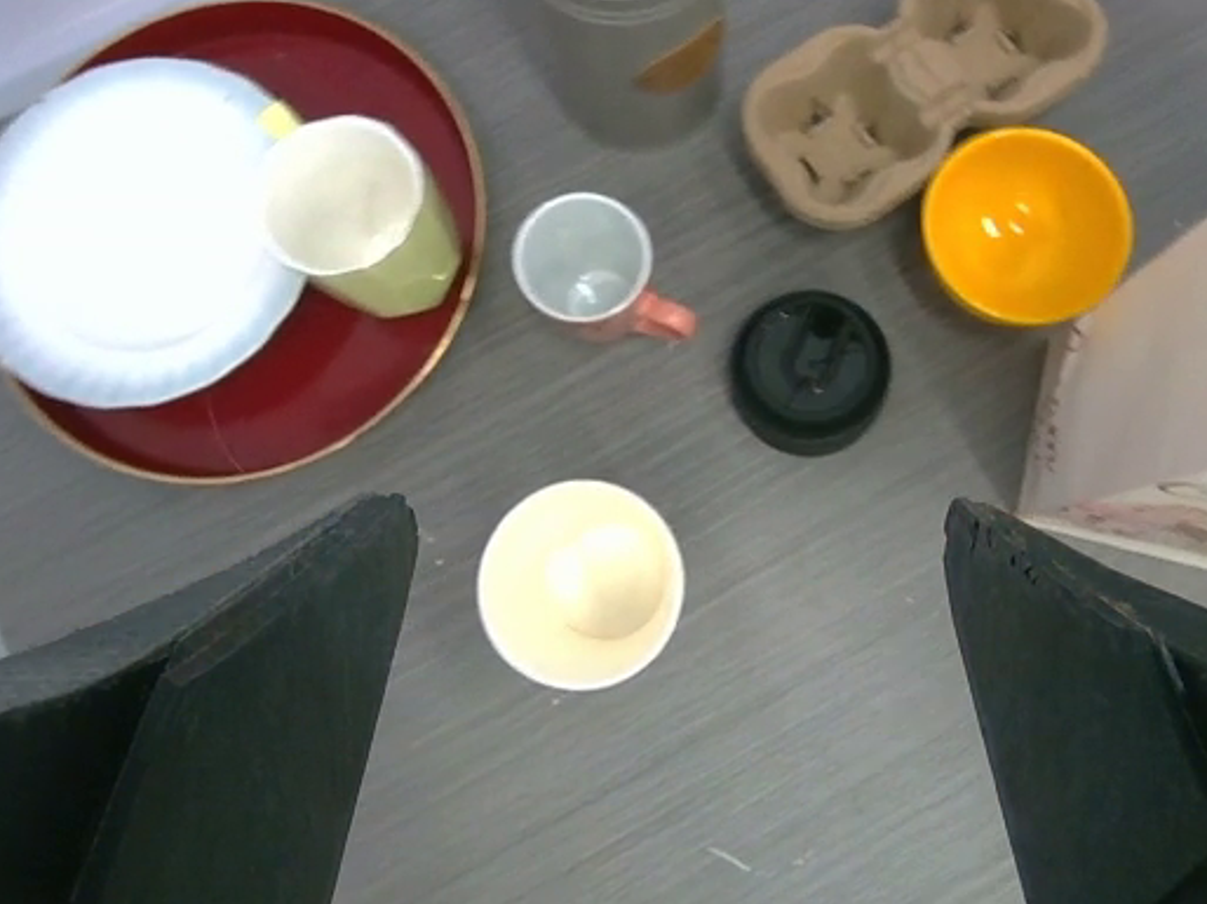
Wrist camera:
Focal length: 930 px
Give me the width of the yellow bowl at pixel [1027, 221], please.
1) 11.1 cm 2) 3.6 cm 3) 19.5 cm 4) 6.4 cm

1)

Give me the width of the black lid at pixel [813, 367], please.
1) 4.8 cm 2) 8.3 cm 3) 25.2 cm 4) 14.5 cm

2)

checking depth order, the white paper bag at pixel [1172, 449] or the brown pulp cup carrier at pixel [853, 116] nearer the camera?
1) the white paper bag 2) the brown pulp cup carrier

1)

